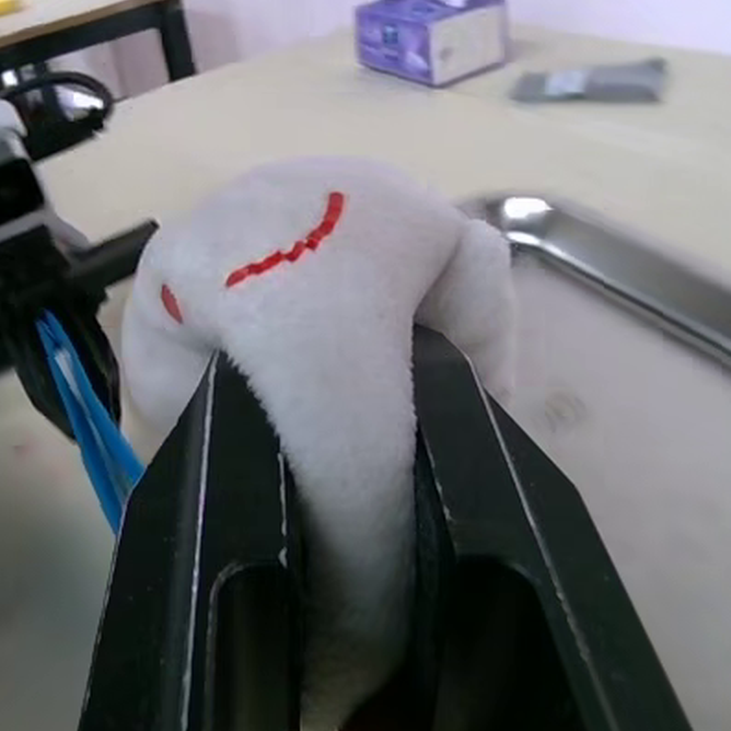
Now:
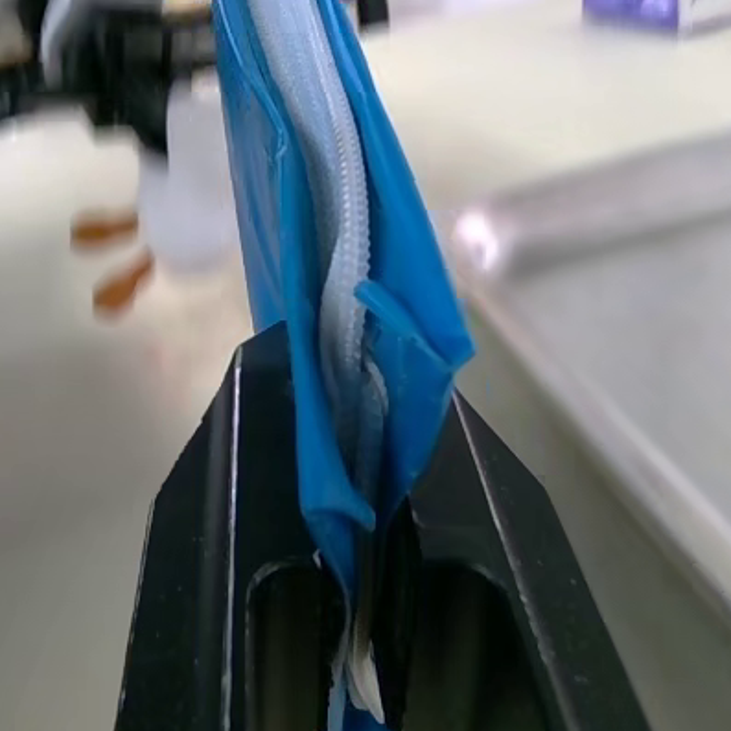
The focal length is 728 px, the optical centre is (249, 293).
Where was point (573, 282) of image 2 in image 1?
hidden
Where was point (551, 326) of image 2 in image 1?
hidden
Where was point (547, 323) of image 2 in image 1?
hidden
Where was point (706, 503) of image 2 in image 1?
hidden
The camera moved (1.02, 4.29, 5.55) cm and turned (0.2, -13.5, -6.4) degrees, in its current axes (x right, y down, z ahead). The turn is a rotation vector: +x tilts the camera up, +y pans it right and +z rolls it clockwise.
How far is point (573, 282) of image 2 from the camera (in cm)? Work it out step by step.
Same point in image 1: hidden, so can't triangulate
Depth ~ 28.8 cm
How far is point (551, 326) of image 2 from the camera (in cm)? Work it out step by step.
Same point in image 1: hidden, so can't triangulate
Depth ~ 26.2 cm
